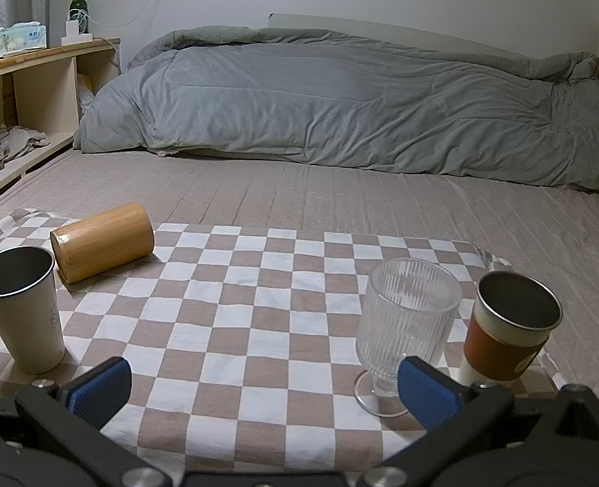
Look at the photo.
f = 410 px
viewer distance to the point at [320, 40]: 129cm
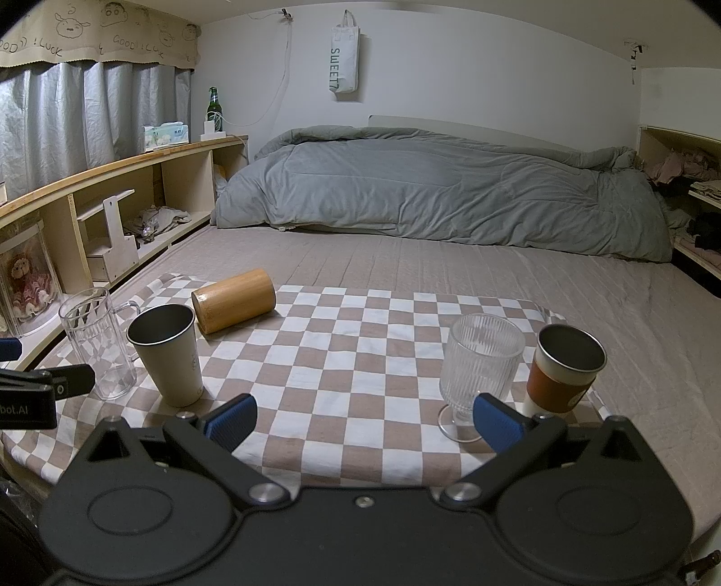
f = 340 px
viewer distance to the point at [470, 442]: 33cm
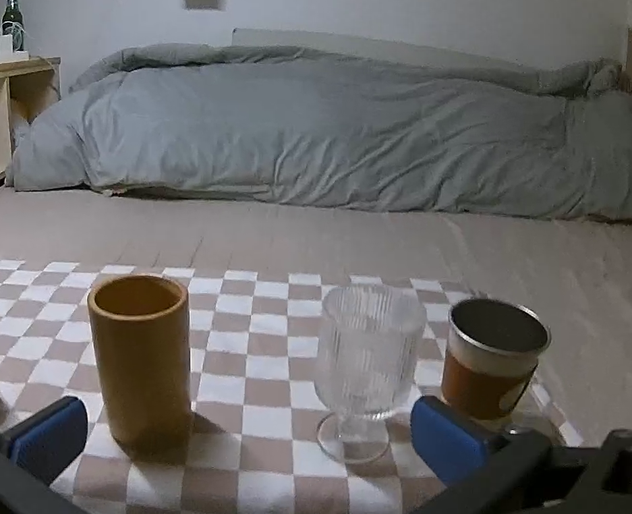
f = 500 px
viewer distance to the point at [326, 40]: 144cm
